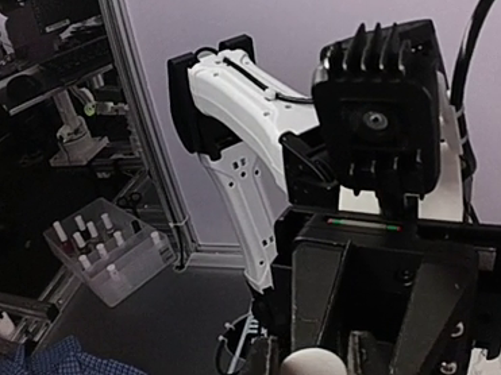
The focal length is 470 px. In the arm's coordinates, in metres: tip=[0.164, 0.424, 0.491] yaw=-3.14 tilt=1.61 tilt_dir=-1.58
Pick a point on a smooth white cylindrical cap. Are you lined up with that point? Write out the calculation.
Smooth white cylindrical cap: at (311, 372)
Where the gripper would land if lowered straight down: (312, 357)
Gap right in the picture ≈ 0.000 m
Gap up in the picture ≈ -0.004 m
Picture right, in the arm's axes = (cos(yaw), sin(yaw)) = (cos(-3.14), sin(-3.14)) = (-1.000, -0.002)
Picture up, in the arm's axes = (-sin(yaw), cos(yaw)) = (0.002, -1.000)
Move = gap right * picture right + gap up * picture up = 0.000 * (-1.000, -0.002) + (-0.004) * (0.002, -1.000) = (0.000, 0.004) m
Target = tip + move = (0.164, 0.424) + (0.000, 0.004) = (0.164, 0.428) m
Distance to move = sqrt(0.000^2 + 0.004^2) = 0.004 m
Lined up (within 0.02 m)? 0.004 < 0.02, so yes
